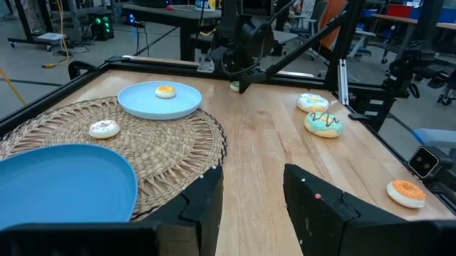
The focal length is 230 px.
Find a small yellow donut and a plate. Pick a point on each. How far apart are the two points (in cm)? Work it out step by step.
Small yellow donut: at (165, 92), depth: about 54.9 cm
Plate: at (147, 107), depth: about 51.2 cm
Offset across the image: about 4.9 cm
Depth offset = 54.9 - 51.2 = 3.7 cm
Distance = sqrt(offset across the image^2 + depth offset^2) = sqrt(4.9^2 + 3.7^2) = 6.1 cm
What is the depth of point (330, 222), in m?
0.065
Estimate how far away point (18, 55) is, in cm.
306.3
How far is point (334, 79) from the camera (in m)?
0.742
